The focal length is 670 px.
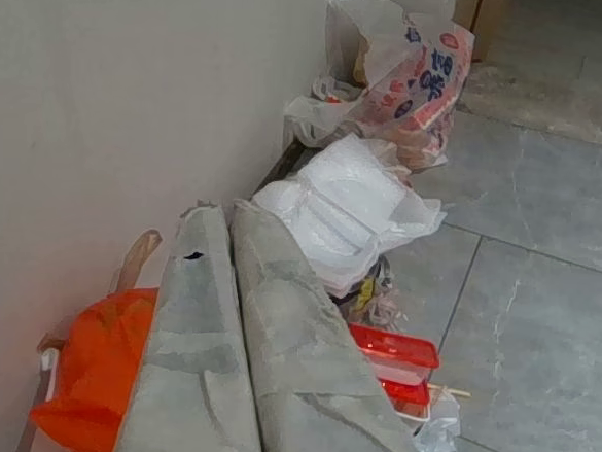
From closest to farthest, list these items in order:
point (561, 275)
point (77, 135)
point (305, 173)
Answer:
point (77, 135) → point (305, 173) → point (561, 275)

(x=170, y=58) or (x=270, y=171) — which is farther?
(x=270, y=171)

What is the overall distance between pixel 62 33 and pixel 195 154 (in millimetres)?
358

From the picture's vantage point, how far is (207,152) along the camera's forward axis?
0.934m

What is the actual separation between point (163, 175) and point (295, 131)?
49.7 centimetres

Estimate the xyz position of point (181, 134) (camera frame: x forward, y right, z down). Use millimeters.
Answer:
(840, -153, -116)

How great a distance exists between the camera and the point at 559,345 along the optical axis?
1.072 m

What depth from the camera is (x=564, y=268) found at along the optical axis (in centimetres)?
119.9

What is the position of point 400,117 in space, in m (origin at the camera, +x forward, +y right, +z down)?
(1.279, 0.171, -0.194)

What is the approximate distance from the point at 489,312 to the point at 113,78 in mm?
713

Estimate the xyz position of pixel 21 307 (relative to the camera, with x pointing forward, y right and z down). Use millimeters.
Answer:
(614, -273, 79)

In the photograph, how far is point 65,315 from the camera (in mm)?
698

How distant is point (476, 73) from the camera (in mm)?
1660

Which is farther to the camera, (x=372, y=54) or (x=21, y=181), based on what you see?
(x=372, y=54)

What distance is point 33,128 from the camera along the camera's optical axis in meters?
0.552

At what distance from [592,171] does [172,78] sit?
94.4 cm

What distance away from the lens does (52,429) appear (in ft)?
1.846

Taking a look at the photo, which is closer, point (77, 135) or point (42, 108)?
point (42, 108)

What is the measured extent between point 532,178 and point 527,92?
12.50 inches

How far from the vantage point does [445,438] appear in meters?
0.883

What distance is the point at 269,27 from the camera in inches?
39.46

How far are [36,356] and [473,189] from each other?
0.914 meters

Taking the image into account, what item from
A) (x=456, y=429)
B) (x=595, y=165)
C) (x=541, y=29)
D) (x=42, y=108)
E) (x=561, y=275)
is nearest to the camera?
(x=42, y=108)
